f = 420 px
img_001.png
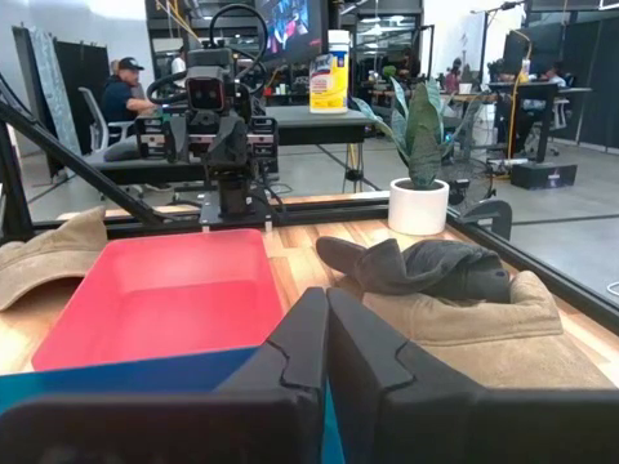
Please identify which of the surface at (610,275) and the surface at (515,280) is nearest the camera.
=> The surface at (515,280)
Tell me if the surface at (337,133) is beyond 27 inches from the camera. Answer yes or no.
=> Yes
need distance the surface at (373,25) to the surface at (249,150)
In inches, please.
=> 189.3 inches
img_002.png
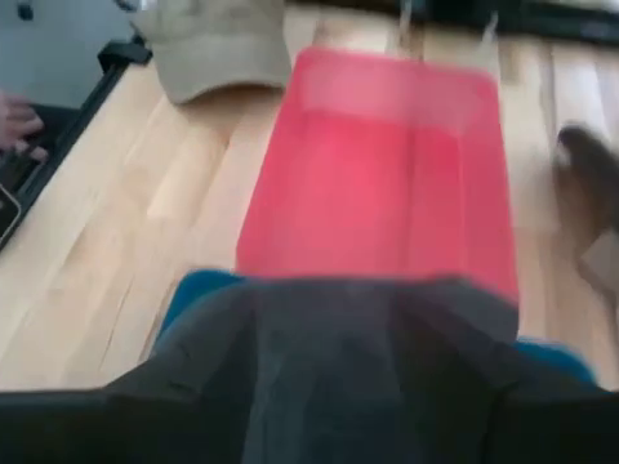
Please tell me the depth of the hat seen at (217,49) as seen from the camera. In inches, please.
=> 17.0 inches
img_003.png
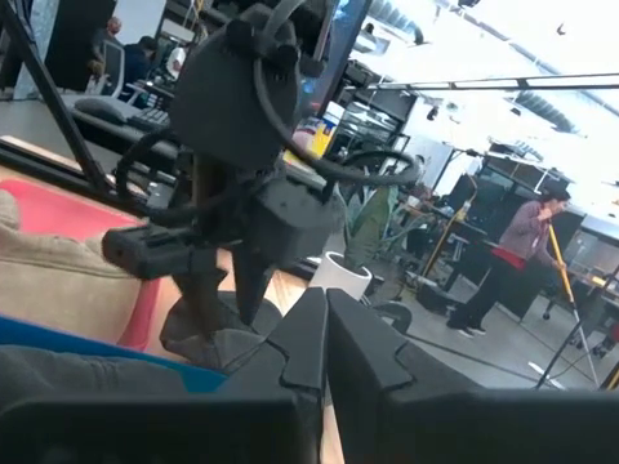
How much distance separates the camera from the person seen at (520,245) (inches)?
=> 166.9 inches
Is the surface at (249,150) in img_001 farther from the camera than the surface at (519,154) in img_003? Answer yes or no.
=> No
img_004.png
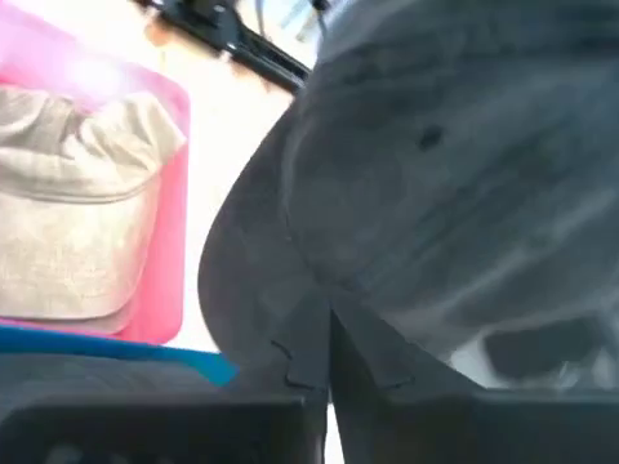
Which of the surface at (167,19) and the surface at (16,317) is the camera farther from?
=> The surface at (167,19)
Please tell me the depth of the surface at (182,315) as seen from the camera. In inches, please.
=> 13.6 inches
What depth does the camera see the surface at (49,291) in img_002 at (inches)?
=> 12.6 inches
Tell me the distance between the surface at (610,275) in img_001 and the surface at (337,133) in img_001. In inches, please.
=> 85.4 inches
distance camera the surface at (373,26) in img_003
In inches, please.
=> 194.2 inches
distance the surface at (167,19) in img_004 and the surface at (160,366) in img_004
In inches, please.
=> 19.0 inches
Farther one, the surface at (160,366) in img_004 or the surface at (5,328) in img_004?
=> The surface at (160,366) in img_004
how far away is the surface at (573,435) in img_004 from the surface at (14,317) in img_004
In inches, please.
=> 10.3 inches
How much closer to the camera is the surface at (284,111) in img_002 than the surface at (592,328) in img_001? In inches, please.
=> 3.4 inches
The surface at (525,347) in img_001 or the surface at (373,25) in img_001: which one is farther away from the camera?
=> The surface at (373,25) in img_001
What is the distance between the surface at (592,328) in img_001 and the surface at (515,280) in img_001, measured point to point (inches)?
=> 3.7 inches
